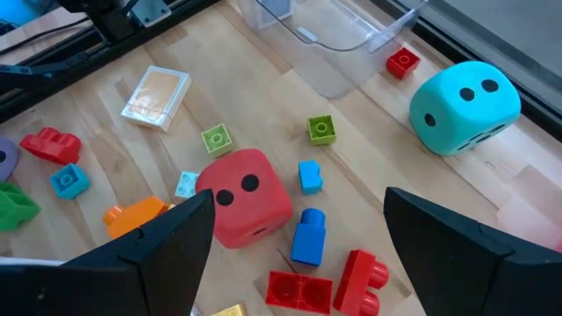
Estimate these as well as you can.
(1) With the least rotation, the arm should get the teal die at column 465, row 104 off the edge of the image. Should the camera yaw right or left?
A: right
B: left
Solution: B
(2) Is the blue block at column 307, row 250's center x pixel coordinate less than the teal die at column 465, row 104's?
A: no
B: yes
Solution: B
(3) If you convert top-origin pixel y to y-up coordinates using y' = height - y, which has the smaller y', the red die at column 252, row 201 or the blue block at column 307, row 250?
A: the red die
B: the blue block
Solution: B
